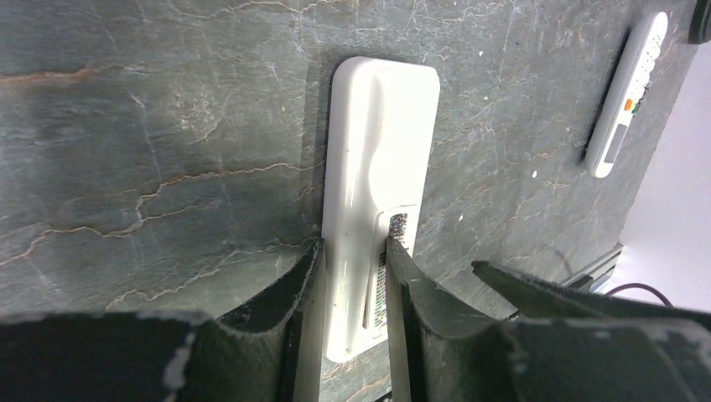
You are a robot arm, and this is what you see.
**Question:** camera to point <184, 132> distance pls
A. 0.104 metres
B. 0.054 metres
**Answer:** A

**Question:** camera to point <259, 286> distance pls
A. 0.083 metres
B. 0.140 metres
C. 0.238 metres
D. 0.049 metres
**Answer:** B

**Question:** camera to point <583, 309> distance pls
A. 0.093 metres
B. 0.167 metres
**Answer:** B

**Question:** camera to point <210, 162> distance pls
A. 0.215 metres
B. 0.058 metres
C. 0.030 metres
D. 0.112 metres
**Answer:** D

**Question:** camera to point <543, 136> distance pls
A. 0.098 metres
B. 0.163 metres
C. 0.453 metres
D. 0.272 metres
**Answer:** D

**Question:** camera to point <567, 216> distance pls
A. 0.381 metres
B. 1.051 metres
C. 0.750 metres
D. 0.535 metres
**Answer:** A

